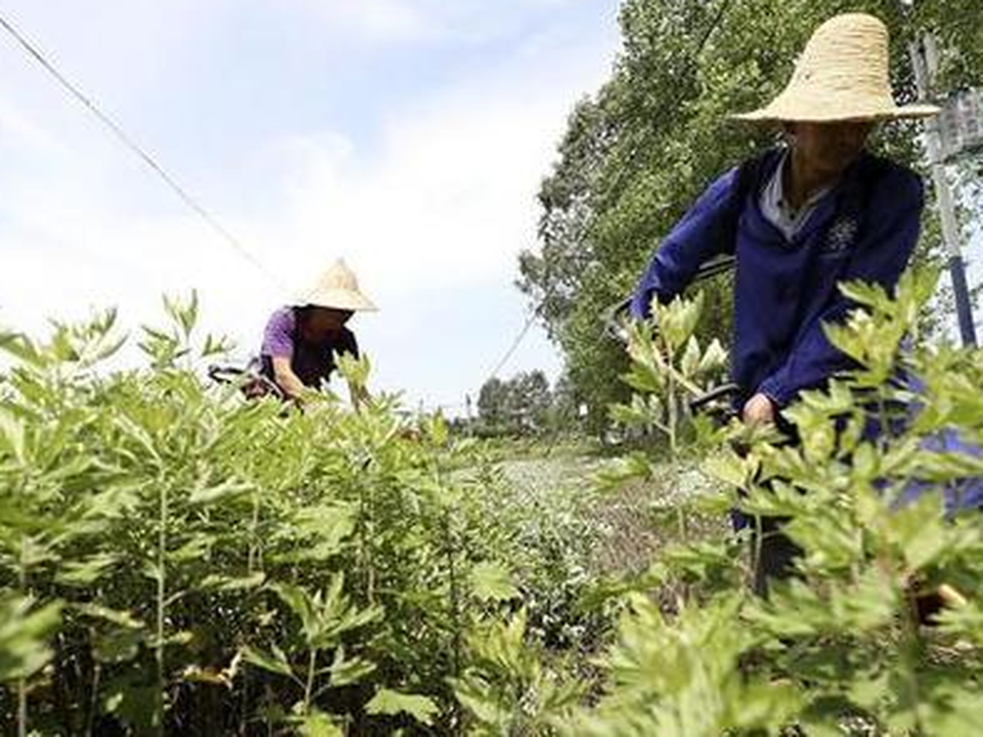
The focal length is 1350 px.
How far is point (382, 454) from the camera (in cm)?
221.8
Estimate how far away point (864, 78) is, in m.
2.40
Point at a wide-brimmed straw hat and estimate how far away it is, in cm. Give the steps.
Position in the image: (839, 78)
Edge pixels: (732, 115), (887, 61)
Size in the image = sqrt((887 - 732)^2 + (115 - 61)^2) = 164 px
Physical size ≈ 29.2 cm
Distance = focal length * physical size / size in the image = 1350 * 29.2 / 164 = 240.4 cm
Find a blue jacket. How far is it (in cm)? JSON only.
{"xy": [802, 285], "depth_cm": 247.8}
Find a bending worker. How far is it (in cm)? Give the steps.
Position in the image: (802, 230)
Edge pixels: (757, 588), (857, 16)
Size in the image = sqrt((857 - 757)^2 + (588 - 16)^2) = 581 px
Physical size ≈ 105.9 cm
Distance = focal length * physical size / size in the image = 1350 * 105.9 / 581 = 246.1 cm
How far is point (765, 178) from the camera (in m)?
2.63
